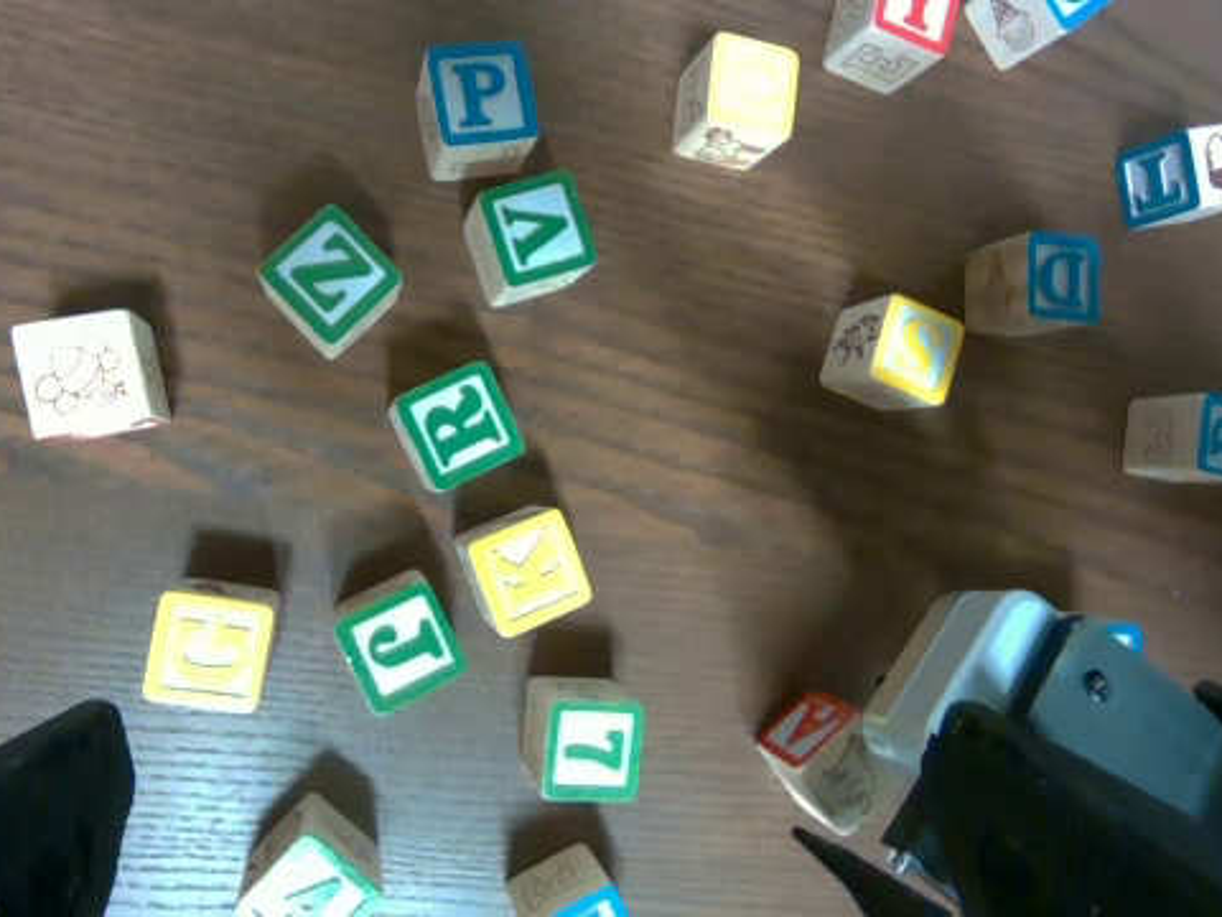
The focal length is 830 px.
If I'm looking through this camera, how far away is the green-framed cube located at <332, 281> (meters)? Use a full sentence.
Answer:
The green-framed cube located at <332, 281> lies at roughly 0.23 meters from the camera.
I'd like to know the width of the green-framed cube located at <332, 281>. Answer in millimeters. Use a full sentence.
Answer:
The width across the green-framed cube located at <332, 281> works out to 32 millimeters.
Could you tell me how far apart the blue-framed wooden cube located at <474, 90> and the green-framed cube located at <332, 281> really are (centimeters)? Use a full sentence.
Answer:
The Euclidean distance from the blue-framed wooden cube located at <474, 90> to the green-framed cube located at <332, 281> measures 7 centimeters.
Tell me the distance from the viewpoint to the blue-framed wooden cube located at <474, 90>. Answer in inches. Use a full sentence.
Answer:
The blue-framed wooden cube located at <474, 90> has a depth from the camera of 10 inches.
